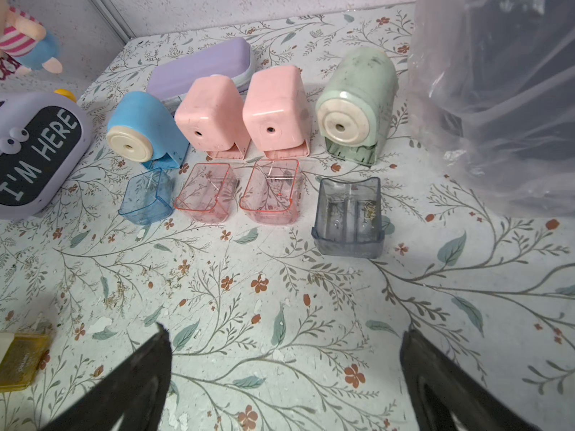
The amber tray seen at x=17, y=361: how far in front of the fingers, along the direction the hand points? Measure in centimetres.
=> 8.7cm.
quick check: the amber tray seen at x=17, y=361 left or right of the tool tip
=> Left.
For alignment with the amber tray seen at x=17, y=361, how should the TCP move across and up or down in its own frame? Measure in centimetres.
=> Left: 27.2cm; down: 14.5cm.
